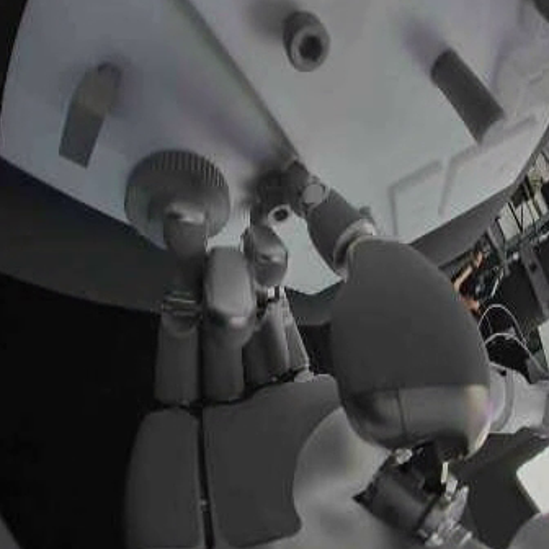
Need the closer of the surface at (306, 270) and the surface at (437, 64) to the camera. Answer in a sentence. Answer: The surface at (437, 64) is in front.
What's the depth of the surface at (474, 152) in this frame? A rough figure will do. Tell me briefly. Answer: 123 millimeters, roughly.
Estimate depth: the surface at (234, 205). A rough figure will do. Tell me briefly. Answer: About 141 millimeters.
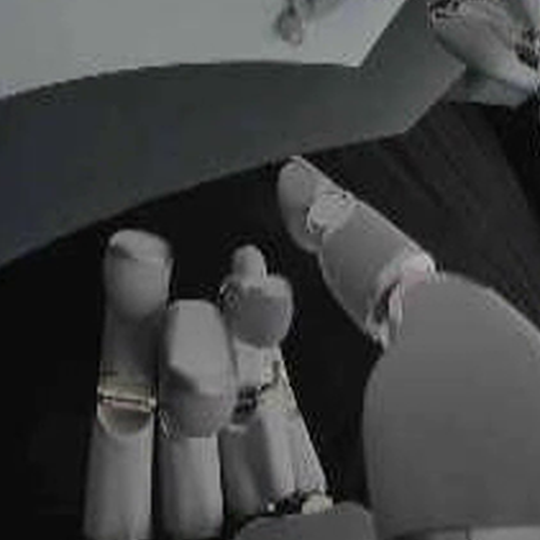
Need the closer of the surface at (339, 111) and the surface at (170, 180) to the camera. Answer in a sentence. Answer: The surface at (170, 180) is in front.
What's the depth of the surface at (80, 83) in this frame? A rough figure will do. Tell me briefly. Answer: 197 millimeters, roughly.
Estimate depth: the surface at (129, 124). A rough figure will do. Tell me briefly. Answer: About 255 millimeters.
